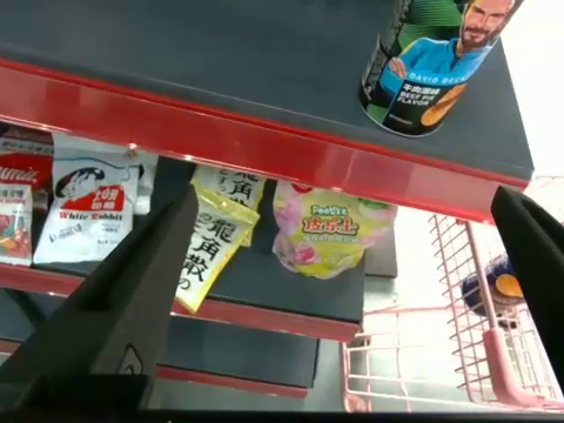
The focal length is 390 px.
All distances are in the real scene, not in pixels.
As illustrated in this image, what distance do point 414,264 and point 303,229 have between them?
0.948 metres

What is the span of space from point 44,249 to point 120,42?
1.498ft

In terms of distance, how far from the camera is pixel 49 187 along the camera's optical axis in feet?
2.082

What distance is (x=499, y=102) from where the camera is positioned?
0.288 meters

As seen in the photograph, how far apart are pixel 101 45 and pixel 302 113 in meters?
0.134

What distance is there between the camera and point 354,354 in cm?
116.8

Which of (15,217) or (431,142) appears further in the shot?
(15,217)

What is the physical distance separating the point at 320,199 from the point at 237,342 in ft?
1.848

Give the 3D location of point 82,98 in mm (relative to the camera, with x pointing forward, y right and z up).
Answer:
(243, -120, 69)

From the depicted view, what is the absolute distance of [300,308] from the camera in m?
0.614

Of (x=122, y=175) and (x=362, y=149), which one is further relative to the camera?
(x=122, y=175)

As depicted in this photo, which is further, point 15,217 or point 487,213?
point 15,217

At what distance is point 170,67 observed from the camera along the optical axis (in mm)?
251

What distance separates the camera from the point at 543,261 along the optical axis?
95mm

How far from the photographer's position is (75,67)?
0.786 ft

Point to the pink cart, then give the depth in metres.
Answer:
(496,357), 0.392 metres

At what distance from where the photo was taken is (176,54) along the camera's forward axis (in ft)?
0.850

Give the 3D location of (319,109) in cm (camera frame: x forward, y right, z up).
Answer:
(25.0, 2.4, 6.6)
